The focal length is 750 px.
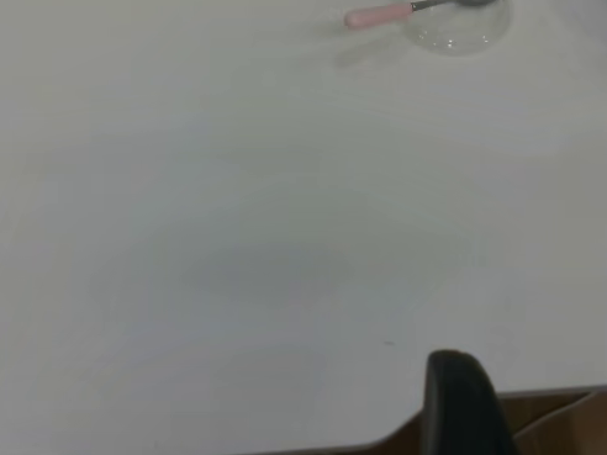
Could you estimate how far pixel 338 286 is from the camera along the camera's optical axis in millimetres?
492

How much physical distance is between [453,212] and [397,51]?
0.455ft

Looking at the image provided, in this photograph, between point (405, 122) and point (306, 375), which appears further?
point (405, 122)

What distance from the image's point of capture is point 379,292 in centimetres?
49.1

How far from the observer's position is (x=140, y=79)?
555 millimetres

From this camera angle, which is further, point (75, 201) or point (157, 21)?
point (157, 21)

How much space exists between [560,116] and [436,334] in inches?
7.59

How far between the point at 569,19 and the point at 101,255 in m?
0.391

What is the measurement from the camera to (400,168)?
1.739ft

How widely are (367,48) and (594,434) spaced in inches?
35.02

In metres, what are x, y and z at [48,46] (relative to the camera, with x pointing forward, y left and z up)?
(0.565, 0.189, 0.135)

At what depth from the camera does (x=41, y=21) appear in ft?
1.885

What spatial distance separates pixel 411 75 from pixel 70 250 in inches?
10.78

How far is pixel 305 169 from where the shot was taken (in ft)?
1.733

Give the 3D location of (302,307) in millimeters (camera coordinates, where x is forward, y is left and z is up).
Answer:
(486, 0, -52)

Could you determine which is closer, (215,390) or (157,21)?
(215,390)

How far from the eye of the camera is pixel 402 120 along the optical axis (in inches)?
21.52

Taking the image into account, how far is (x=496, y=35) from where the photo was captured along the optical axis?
1.899 ft

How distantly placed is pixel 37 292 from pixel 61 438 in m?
0.095

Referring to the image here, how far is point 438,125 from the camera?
0.546 metres

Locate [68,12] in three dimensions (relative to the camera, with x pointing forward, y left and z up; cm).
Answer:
(57.9, 17.9, 16.4)
